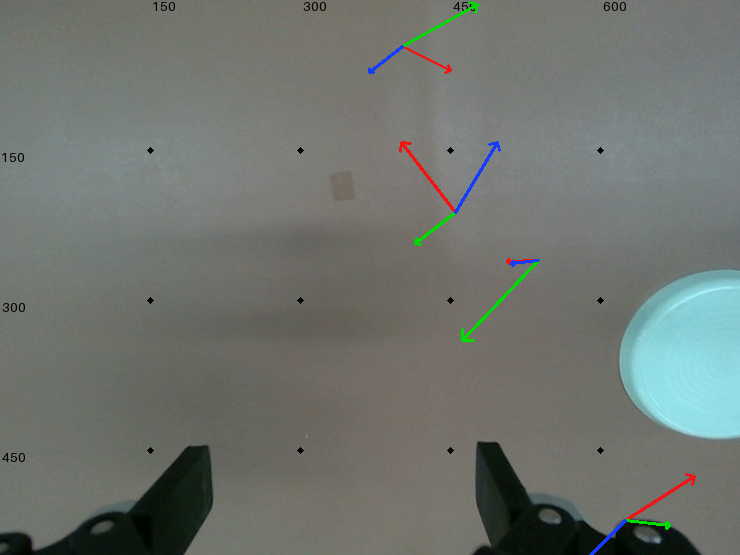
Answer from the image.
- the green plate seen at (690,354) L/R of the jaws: right
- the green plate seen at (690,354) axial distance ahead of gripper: 27.6cm
